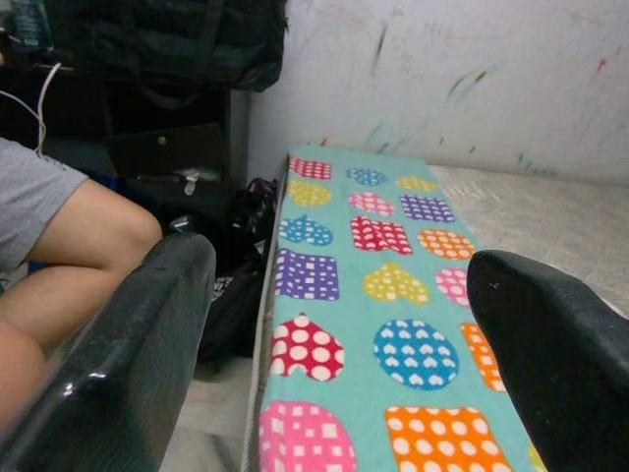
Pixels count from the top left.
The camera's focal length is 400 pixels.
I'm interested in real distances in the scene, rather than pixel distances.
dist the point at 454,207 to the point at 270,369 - 78.4 centimetres
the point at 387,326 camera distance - 67.3 centimetres
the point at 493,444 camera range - 50.3 centimetres
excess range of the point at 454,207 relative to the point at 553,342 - 107.1 centimetres
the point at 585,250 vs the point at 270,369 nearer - the point at 270,369
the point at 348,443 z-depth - 48.2 centimetres
